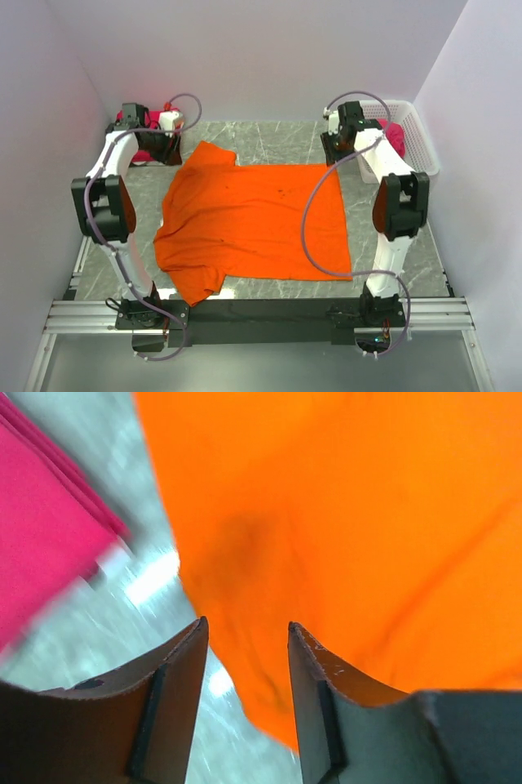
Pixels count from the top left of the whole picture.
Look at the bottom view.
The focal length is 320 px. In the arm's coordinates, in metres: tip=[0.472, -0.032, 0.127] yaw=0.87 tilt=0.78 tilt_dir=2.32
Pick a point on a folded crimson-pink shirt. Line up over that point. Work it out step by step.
Folded crimson-pink shirt: pixel (41, 531)
Spot straight below the gripper: (237, 597)
Gap right in the image ≈ -0.115 m
Gap up in the image ≈ 0.047 m
Image right, in the arm's axes = (cos(yaw), sin(yaw)) = (cos(0.87), sin(0.87)) = (0.645, 0.764)
Image up, in the arm's axes = (-sin(yaw), cos(yaw)) = (-0.764, 0.645)
Move = gap right · image right + gap up · image up = -0.115 · (0.645, 0.764) + 0.047 · (-0.764, 0.645) = (-0.110, -0.058) m
Goal = tip + move = (0.472, -0.032) + (-0.110, -0.058) = (0.362, -0.090) m
Distance to move = √((-0.110)² + (-0.058)²) = 0.124 m
Lined up before moving (within 0.02 m)? 0.124 ≥ 0.02, so no
